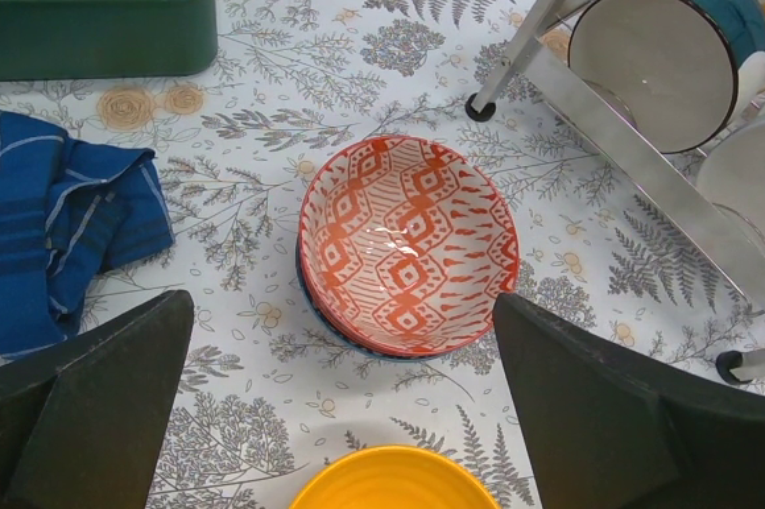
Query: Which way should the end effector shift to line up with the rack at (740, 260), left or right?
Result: Right.
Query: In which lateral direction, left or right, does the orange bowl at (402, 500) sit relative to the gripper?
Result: Right.
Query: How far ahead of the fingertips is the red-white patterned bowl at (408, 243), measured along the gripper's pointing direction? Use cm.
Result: Approximately 11.8 cm.
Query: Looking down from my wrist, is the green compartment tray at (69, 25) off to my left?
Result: Yes.
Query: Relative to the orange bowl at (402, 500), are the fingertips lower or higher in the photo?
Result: Higher.
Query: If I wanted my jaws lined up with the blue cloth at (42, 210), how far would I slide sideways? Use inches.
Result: Left by 6.1 in.
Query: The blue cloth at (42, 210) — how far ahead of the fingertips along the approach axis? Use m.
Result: Approximately 0.097 m.
